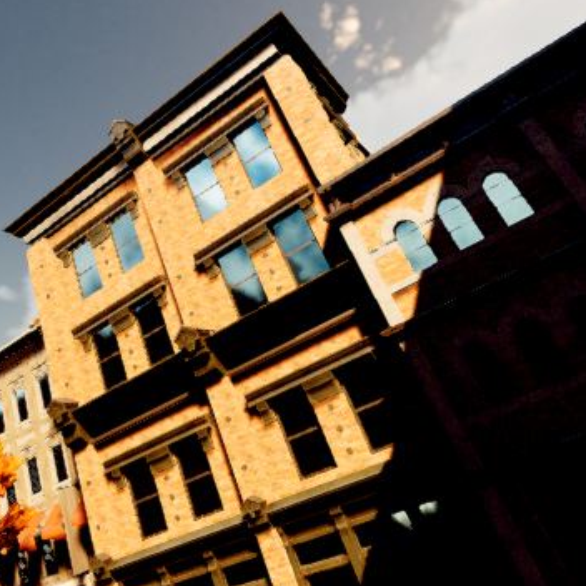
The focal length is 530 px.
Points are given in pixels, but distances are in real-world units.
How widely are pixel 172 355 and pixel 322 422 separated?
4.52 metres

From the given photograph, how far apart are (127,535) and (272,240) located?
29.0 feet

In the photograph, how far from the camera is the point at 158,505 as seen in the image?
47.6 ft

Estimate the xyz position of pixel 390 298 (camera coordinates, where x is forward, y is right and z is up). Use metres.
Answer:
(11.63, 1.95, -0.06)

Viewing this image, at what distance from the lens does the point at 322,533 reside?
12453 mm

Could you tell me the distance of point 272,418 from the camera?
1326cm

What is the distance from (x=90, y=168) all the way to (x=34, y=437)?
12.5m

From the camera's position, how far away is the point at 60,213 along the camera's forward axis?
1687cm

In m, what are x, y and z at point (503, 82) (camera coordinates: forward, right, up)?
(10.92, 4.10, 4.20)

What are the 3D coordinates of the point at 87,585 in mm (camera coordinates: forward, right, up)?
(19373, -7387, -10329)

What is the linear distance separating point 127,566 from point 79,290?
7.87m

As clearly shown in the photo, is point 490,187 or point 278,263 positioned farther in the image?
point 278,263

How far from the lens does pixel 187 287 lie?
47.5ft

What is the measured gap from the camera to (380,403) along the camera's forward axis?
12.5 metres

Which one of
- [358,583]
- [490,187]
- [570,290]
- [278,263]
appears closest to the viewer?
[570,290]

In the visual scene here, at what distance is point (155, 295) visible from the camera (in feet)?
48.9

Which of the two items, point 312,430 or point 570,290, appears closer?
point 570,290

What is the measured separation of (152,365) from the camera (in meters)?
15.0

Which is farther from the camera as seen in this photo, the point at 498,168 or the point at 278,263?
the point at 278,263

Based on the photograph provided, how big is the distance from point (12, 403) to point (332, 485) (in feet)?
56.2

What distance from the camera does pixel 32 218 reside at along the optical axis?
1709cm

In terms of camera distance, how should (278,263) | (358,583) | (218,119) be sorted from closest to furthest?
(358,583) < (278,263) < (218,119)

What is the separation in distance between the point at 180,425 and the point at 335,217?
6719 millimetres
